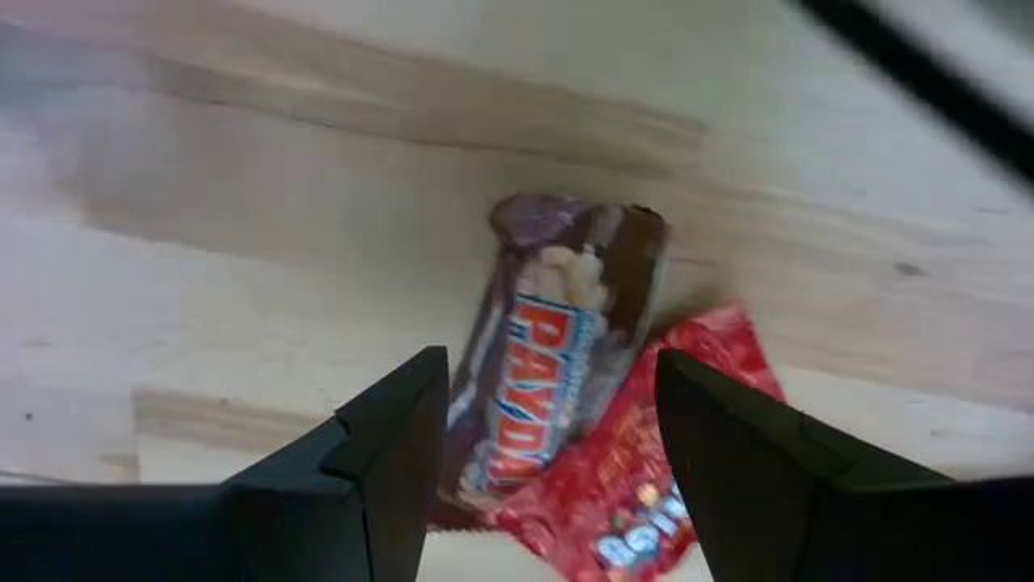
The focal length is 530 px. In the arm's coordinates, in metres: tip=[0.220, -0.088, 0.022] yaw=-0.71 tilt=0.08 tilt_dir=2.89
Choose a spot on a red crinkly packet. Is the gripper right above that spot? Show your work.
Red crinkly packet: pixel (598, 516)
Spot straight below the gripper: (565, 364)
Offset right in the picture ≈ 0.012 m
Offset up in the picture ≈ -0.056 m
Picture right, in the arm's axes = (cos(yaw), sin(yaw)) = (cos(-0.71), sin(-0.71)) = (0.758, -0.652)
Picture up, in the arm's axes = (-sin(yaw), cos(yaw)) = (0.652, 0.758)
Move = offset right × picture right + offset up × picture up = 0.012 × (0.758, -0.652) + (-0.056) × (0.652, 0.758) = (-0.027, -0.050) m
Target = tip + move = (0.220, -0.088) + (-0.027, -0.050) = (0.193, -0.138) m
Distance to move = √((-0.027)² + (-0.050)²) = 0.057 m
Lined up (within 0.02 m)? 0.057 ≥ 0.02, so no
